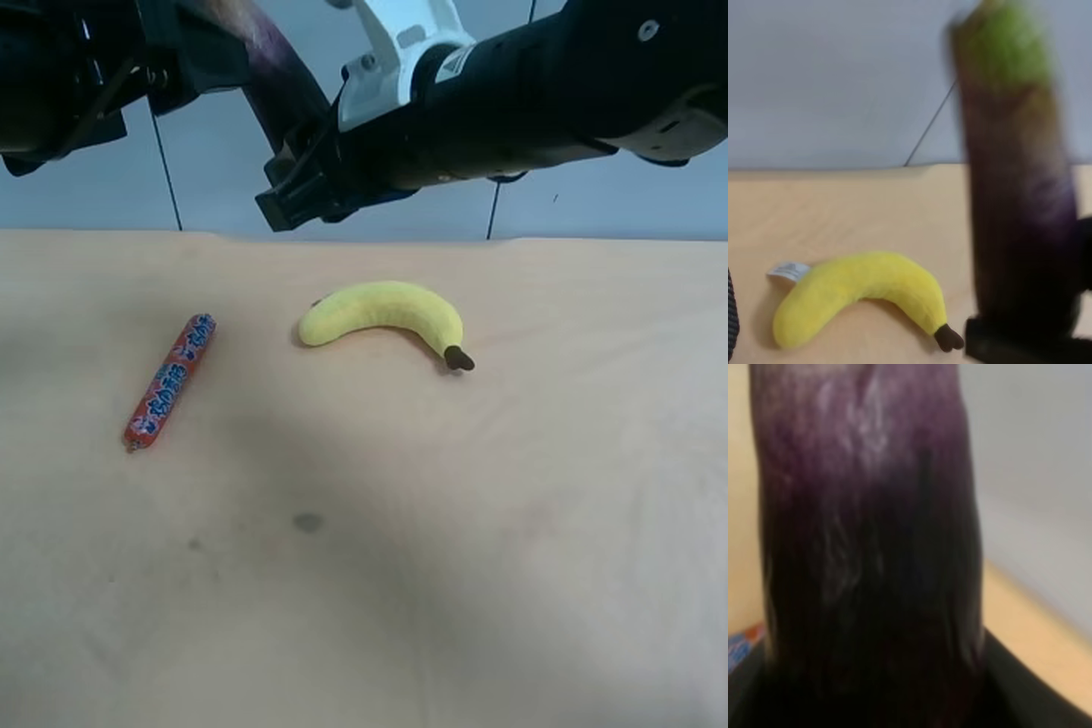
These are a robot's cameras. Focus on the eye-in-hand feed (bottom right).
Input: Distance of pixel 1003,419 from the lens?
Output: It's 45.8 centimeters away.
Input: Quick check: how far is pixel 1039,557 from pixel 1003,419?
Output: roughly 15.5 centimeters
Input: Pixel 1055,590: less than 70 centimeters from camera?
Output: yes
